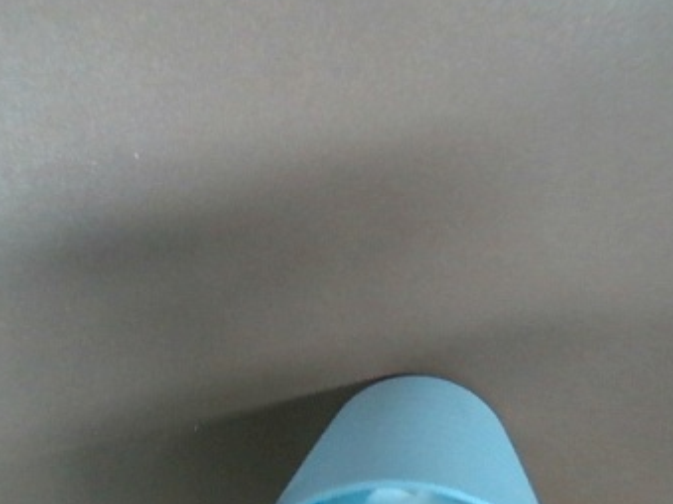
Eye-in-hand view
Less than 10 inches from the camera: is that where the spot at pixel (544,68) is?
Yes
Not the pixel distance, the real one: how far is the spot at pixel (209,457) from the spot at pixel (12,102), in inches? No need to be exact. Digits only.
5
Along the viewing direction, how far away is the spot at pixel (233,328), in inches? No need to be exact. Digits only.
9
